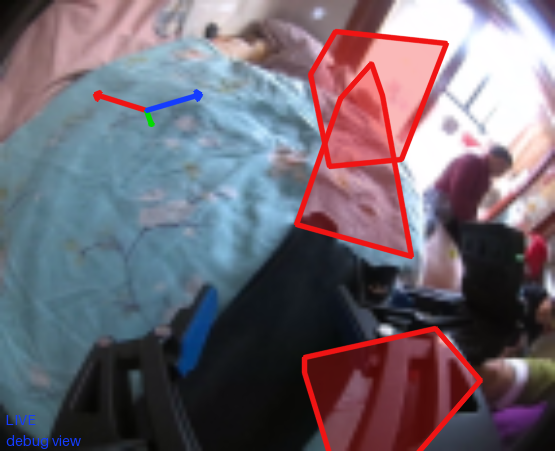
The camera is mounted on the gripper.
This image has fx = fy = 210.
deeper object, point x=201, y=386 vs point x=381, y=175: point x=381, y=175
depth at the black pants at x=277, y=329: 5.6 in
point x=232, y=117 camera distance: 10.5 in
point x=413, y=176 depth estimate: 12.6 in
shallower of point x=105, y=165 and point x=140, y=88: point x=105, y=165
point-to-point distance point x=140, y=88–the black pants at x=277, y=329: 16.5 in
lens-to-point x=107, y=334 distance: 4.6 in
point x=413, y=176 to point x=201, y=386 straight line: 16.8 in
